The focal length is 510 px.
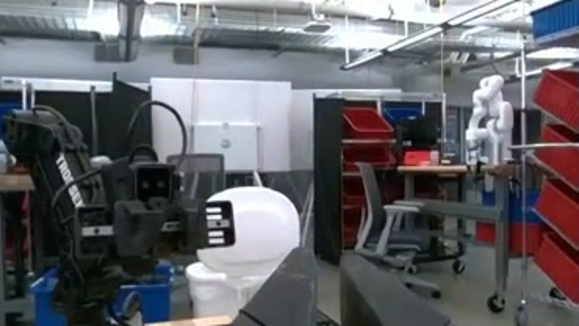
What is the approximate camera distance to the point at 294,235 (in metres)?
2.095

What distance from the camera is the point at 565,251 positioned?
292.5cm

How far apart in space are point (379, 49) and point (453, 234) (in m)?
2.573

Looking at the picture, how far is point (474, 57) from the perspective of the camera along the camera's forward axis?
5.923 m

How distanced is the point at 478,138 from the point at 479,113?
0.552ft

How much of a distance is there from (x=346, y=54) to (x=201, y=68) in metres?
1.672

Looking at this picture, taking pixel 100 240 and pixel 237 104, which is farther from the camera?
pixel 237 104

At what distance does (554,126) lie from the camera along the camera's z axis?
302.8cm

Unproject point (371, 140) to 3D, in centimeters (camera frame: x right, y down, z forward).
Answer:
(75.3, -20.5, 470.4)

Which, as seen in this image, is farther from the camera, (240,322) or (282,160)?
(282,160)

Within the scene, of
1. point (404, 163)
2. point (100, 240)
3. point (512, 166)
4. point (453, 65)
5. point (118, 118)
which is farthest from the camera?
point (453, 65)

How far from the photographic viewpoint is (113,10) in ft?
16.759

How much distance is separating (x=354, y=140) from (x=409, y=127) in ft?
1.688

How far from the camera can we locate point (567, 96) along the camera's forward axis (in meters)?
2.880

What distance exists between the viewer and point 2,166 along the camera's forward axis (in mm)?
2830

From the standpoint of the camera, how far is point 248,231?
2.000m

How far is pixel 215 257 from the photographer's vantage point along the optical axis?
200.6 cm

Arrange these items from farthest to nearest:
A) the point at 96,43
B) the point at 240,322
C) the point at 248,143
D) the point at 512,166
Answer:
the point at 96,43 > the point at 248,143 > the point at 512,166 > the point at 240,322

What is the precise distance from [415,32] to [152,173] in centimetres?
548.0

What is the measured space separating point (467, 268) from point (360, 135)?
1.515 m

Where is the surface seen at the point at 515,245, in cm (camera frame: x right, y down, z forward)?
(152.2, 55.5, 341.1)

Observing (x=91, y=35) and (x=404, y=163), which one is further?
(x=91, y=35)

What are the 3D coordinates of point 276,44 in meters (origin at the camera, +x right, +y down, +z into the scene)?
(-0.154, -1.324, 5.778)
